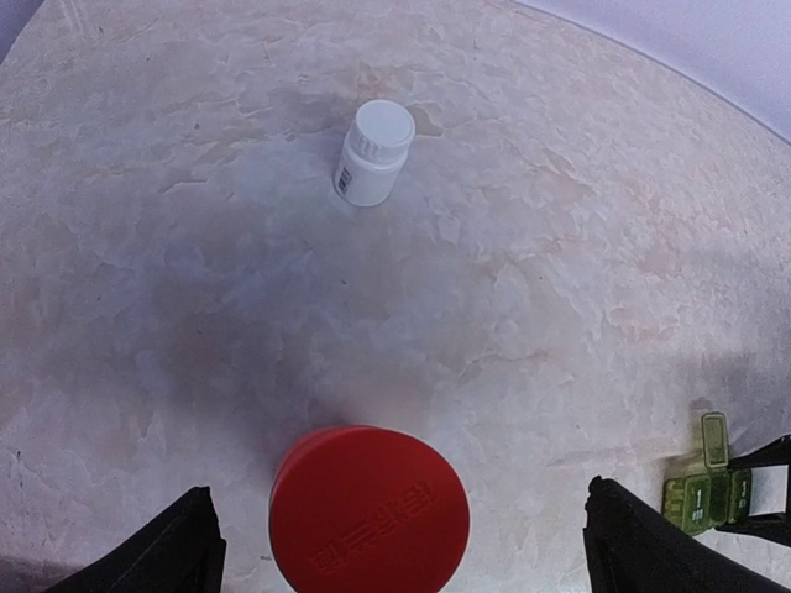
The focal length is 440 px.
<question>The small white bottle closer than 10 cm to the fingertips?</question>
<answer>Nope.</answer>
